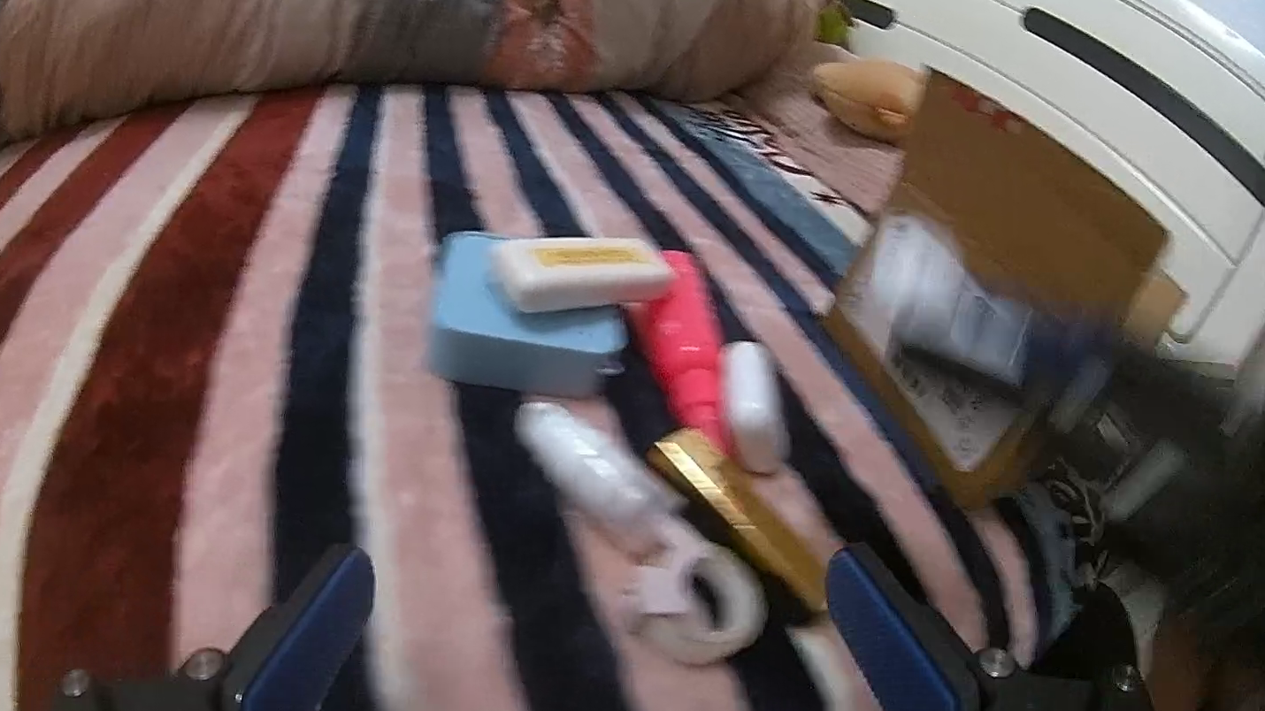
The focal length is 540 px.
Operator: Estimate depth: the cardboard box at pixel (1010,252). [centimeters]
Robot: about 19.1 cm
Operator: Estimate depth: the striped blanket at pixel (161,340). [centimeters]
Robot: about 18.5 cm
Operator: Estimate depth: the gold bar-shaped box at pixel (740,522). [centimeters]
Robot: about 18.5 cm
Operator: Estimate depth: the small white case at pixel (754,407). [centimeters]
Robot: about 21.1 cm
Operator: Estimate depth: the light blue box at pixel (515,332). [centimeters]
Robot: about 21.1 cm
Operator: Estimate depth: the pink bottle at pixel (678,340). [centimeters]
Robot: about 24.4 cm
